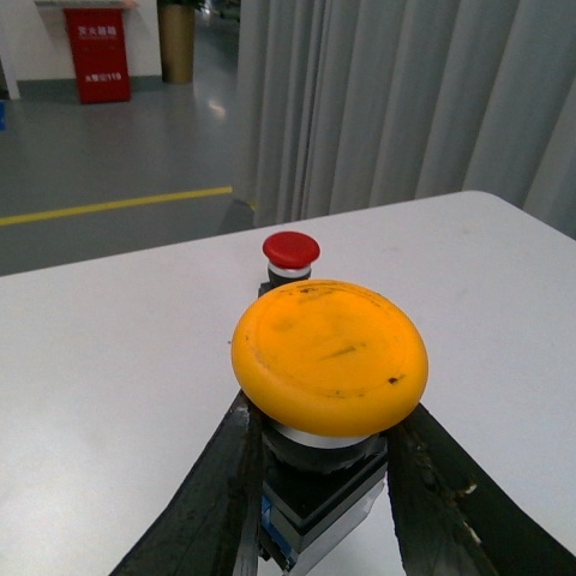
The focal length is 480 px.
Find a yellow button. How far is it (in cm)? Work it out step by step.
Pixel: (329, 355)
Edge pixels: (233, 334), (426, 382)
Apparent size = √((426 - 233)² + (382 - 334)²) = 199 px
Physical size ≈ 3.6 cm
Distance from the camera = focal length × physical size / apparent size = 480 × 3.6 / 199 = 8.7 cm
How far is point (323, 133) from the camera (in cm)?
134.3
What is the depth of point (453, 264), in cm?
47.2
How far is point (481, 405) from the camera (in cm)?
32.8
